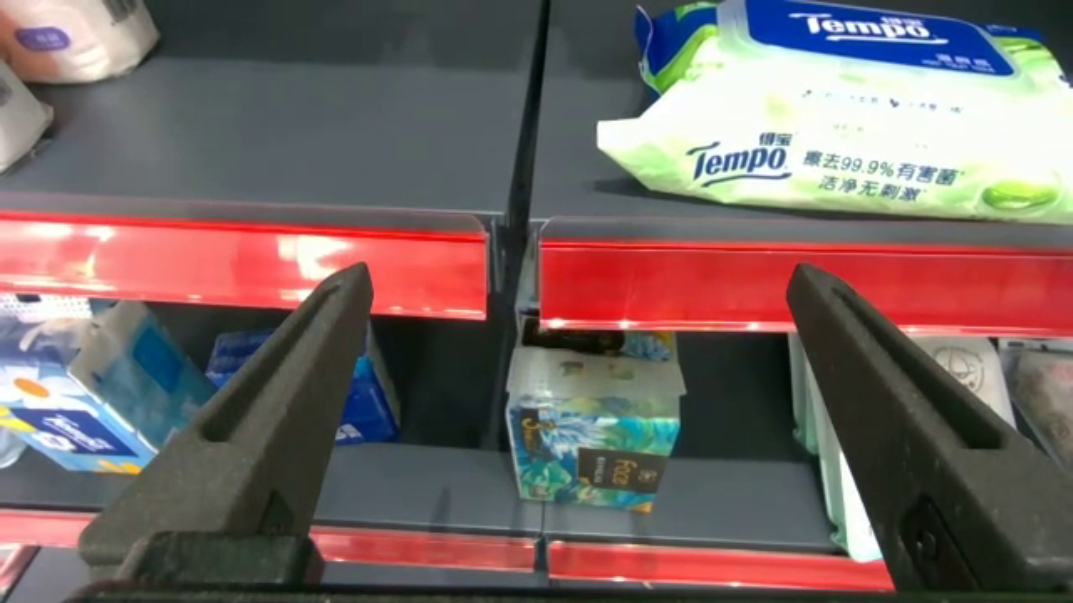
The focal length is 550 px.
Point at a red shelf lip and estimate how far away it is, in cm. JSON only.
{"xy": [98, 257], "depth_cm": 25.1}
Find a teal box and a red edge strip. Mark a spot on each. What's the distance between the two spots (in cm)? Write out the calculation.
Teal box: pixel (594, 419), depth ≈ 42.5 cm
Red edge strip: pixel (352, 545), depth ≈ 57.7 cm
Offset across the image ≈ 29.1 cm
Depth offset = 57.7 − 42.5 = 15.2 cm
Distance = √(offset across the image² + depth offset²) = √(29.1² + 15.2²) = 32.8 cm
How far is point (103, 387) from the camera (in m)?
0.484
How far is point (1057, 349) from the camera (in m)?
0.641
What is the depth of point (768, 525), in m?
0.558
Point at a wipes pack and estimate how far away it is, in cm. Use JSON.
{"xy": [829, 108], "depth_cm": 20.1}
